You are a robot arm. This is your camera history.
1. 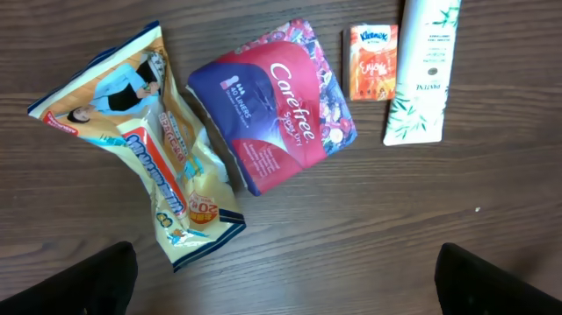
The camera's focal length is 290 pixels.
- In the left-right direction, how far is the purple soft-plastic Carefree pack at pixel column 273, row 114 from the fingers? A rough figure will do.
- left by 7 millimetres
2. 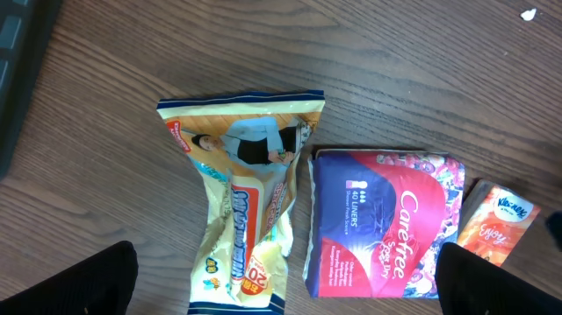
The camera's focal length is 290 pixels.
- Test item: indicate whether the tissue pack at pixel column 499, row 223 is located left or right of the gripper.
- right
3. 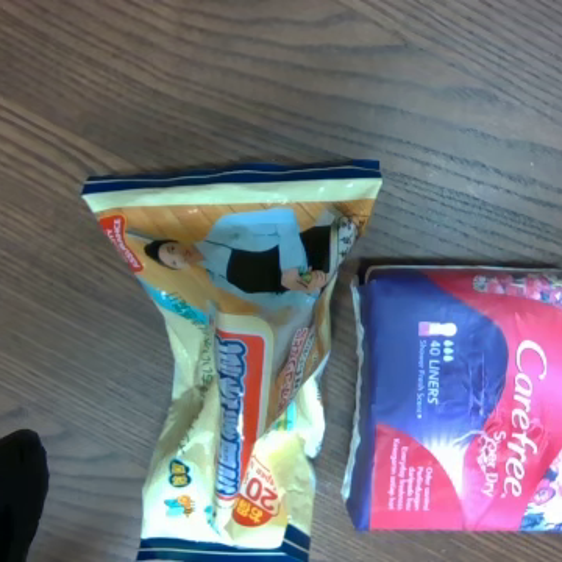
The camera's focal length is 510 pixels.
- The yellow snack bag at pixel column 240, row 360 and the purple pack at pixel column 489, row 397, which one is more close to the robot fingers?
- the yellow snack bag
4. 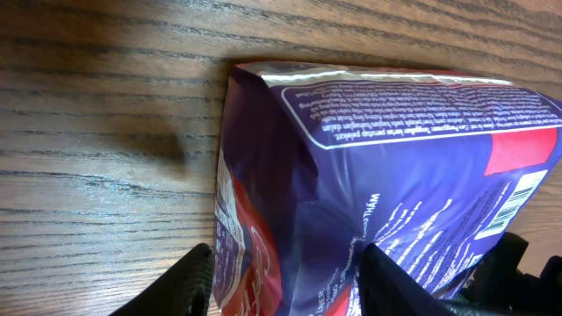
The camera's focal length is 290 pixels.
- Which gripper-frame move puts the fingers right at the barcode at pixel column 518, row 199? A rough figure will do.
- right by 92 millimetres, up by 11 millimetres and forward by 20 millimetres
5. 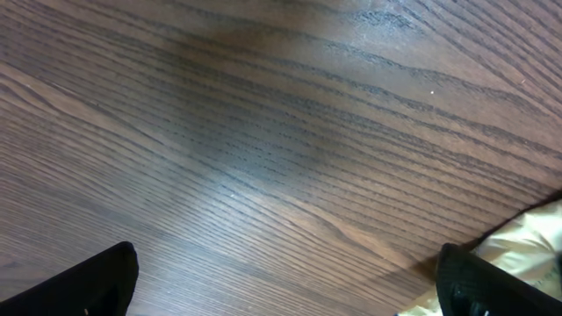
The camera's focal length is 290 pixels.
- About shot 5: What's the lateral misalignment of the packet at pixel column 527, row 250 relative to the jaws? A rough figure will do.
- right by 173 millimetres
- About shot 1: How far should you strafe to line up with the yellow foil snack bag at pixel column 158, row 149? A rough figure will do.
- left by 100 millimetres
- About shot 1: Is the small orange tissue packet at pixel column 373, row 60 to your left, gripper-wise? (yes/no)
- no
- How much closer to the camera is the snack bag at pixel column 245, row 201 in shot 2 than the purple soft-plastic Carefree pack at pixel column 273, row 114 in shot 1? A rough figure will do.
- 47 millimetres
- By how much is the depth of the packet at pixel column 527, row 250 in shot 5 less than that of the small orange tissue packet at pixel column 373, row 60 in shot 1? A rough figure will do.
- 95 millimetres
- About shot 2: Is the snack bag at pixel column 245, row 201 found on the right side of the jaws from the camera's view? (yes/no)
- no
